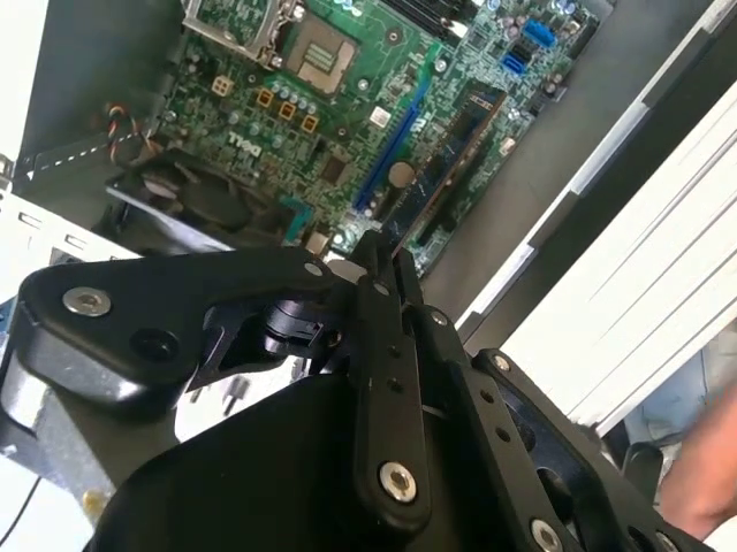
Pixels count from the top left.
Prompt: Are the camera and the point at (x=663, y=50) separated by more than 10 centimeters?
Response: yes

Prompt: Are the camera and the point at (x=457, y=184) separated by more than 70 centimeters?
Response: no

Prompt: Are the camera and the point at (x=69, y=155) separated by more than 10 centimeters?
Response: yes

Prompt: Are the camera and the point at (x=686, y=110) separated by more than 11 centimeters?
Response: yes

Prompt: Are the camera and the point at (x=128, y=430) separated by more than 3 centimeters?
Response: yes

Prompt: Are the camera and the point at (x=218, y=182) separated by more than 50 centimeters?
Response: no

